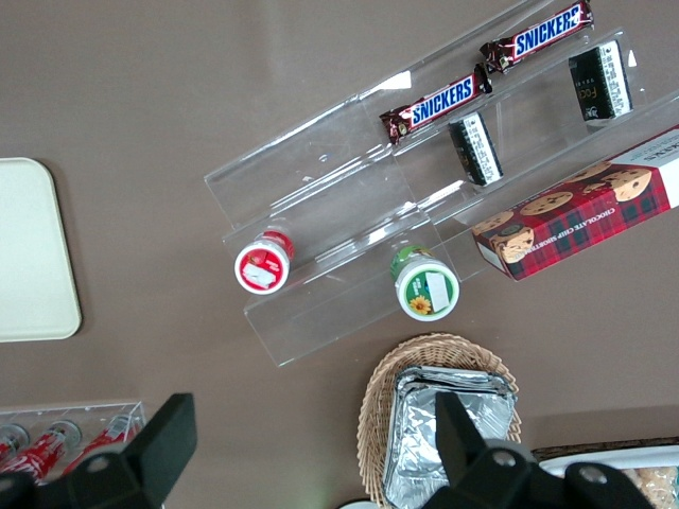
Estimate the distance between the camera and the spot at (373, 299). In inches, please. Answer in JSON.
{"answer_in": 20}
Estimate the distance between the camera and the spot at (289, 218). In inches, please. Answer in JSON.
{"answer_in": 23}
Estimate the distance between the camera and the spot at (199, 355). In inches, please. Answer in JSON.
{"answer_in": 25}
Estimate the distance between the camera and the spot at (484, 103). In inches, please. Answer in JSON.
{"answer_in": 19}
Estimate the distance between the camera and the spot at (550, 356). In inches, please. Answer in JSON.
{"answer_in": 25}
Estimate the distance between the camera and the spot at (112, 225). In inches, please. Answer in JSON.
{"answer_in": 23}
